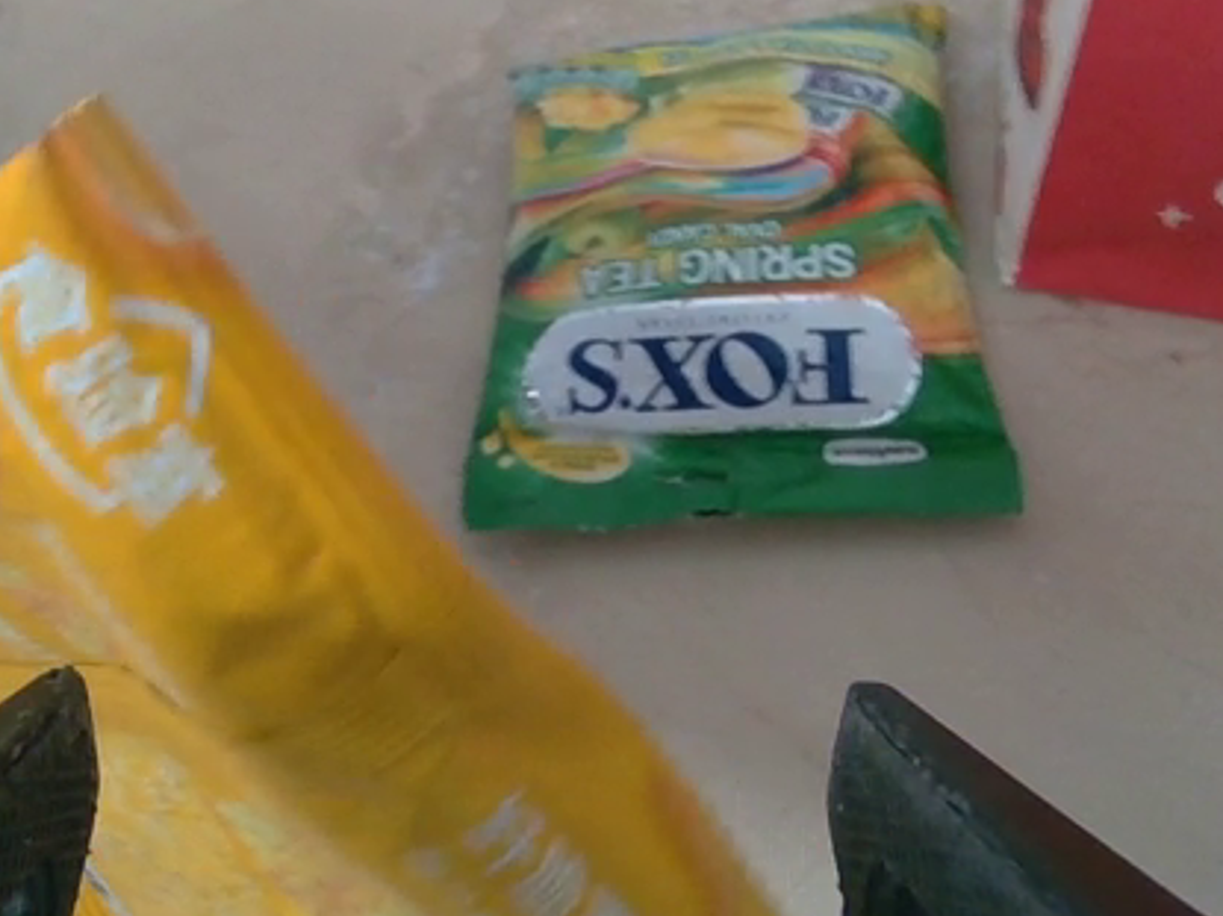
Which horizontal direction does the yellow packet located at <201, 622> take toward the green packet located at <744, 278> in this image, right or left?
Right.
Robot gripper fingers open to 20 cm: is the green packet located at <744, 278> too wide to fit between them? Answer yes or no.
No.
Which direction on screen, down or up, brings the yellow packet located at <201, 622> to the green packet located at <744, 278>?
Up.
Depth check: is the yellow packet located at <201, 622> closer to or farther from the camera than the green packet located at <744, 278> is? Answer closer or farther.
Closer.
